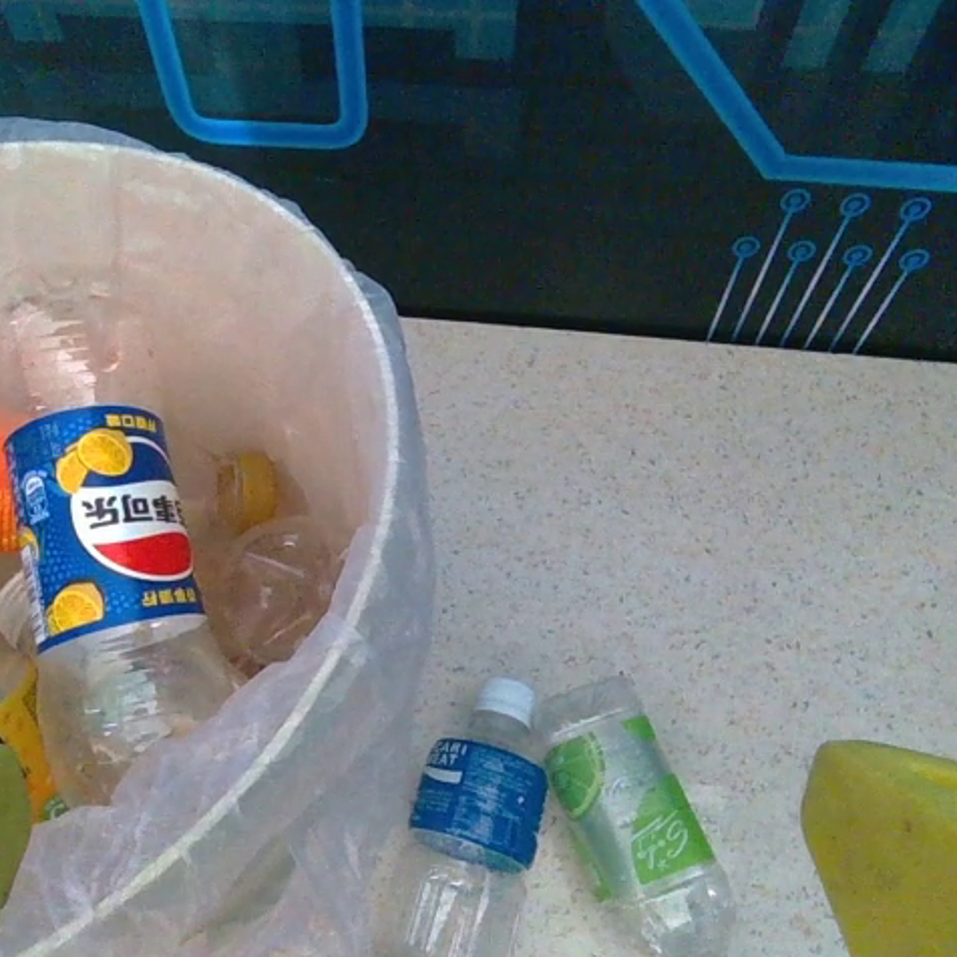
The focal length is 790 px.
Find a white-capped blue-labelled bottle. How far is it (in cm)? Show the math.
Pixel: (481, 795)
Edges: (413, 813), (535, 842)
Span in pixels = √((535 - 413)² + (842 - 813)²) = 125 px
Real span ≈ 5.9 cm
Distance = focal length · real span / span in pixels = 790 · 5.9 / 125 = 37.3 cm
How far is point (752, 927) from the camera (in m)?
0.395
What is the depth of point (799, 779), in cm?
43.2
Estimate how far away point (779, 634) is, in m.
0.477
